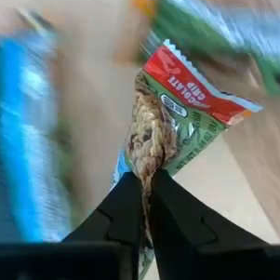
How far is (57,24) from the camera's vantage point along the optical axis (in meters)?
0.139

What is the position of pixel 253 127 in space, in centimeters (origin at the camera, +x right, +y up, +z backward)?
(5.5, 0.6, -14.9)

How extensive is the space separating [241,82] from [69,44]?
0.082 metres

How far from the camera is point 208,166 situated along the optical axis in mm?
154

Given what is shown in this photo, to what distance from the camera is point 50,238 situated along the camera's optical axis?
140 millimetres

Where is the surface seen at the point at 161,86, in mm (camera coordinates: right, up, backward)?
(8, 20, -113)

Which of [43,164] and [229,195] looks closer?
[43,164]

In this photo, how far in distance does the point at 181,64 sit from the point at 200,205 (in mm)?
55

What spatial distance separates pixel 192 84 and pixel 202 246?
0.221 feet

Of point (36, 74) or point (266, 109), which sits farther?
point (266, 109)

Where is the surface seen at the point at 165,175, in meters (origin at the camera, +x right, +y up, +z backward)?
(0.008, -0.012, -0.103)

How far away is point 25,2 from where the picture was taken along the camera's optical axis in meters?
0.137

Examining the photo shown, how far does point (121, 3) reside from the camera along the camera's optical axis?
0.449ft

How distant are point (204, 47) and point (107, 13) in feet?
0.155

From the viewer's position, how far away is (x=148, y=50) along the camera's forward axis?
0.141 meters

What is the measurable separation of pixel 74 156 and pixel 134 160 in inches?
2.28

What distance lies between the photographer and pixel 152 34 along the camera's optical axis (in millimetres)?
139

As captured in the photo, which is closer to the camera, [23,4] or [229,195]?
[23,4]

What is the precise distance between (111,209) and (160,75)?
2.28 inches

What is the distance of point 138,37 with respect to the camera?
0.460 feet

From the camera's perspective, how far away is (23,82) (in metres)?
0.124
